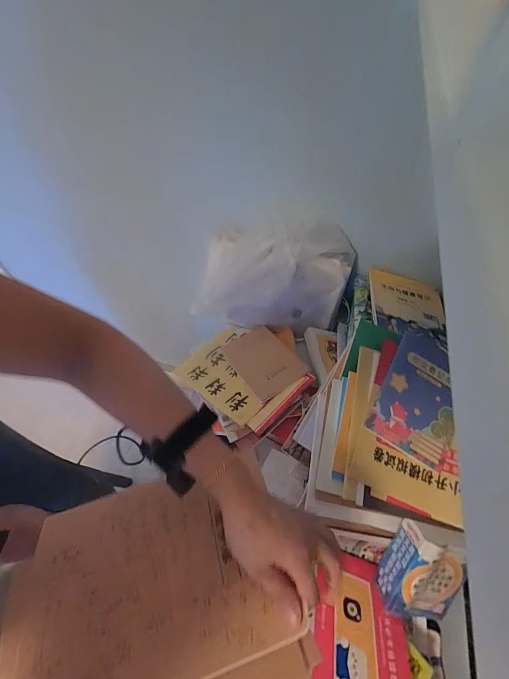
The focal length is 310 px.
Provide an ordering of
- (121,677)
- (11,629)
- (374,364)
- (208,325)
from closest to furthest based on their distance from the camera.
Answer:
1. (121,677)
2. (11,629)
3. (374,364)
4. (208,325)

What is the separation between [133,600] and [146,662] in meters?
0.05

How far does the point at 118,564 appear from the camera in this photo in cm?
31.4

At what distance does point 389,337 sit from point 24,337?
0.55 meters

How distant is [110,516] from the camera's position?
0.34 metres

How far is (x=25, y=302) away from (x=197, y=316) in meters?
0.54

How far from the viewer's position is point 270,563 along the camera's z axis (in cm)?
26.5

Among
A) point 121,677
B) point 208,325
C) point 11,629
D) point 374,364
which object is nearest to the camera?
point 121,677

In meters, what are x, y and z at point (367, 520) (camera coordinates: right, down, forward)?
(0.185, 0.296, 0.502)

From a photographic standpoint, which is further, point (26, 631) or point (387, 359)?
point (387, 359)

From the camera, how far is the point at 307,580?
27.4 cm

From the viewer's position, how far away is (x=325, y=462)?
1.638ft

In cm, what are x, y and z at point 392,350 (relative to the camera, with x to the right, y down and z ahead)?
(25.2, 2.1, 56.0)

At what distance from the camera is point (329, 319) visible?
794 millimetres

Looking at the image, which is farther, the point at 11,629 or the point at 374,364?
the point at 374,364

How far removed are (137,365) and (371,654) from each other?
51.3 cm

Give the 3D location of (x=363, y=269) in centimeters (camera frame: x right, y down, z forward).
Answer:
(26.9, -17.2, 75.9)

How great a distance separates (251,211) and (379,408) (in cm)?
39.3

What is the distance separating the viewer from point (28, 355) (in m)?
0.27

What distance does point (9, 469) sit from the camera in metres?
0.61

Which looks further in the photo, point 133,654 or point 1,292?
point 133,654

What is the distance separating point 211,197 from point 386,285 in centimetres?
47.4

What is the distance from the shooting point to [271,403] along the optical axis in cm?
66.2
